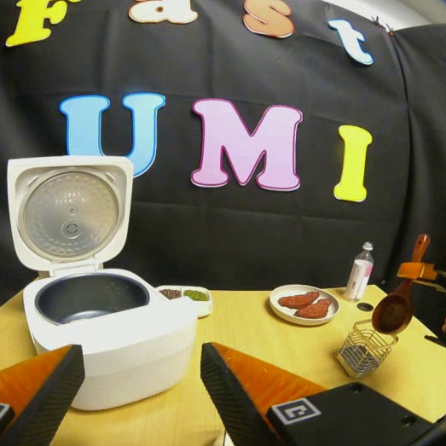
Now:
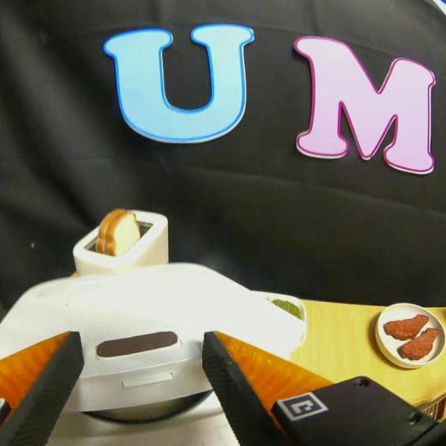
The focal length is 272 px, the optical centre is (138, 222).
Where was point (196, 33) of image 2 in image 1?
[126, 100]
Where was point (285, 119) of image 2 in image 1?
[184, 161]
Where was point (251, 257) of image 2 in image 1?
[165, 263]
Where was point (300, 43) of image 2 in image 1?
[197, 105]
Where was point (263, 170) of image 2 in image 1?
[167, 198]
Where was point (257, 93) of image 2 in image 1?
[165, 143]
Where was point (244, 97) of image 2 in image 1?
[155, 147]
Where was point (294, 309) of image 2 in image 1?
[202, 295]
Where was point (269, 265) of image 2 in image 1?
[177, 267]
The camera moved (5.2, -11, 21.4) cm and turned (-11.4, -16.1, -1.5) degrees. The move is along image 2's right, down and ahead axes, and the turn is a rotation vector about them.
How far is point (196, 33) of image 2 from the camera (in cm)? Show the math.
Match in image 1: (126, 100)
Lens distortion: too large to triangulate
Estimated depth ~ 44.0 cm
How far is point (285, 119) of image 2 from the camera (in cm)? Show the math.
Match in image 1: (184, 161)
Lens distortion: too large to triangulate
Estimated depth ~ 45.8 cm
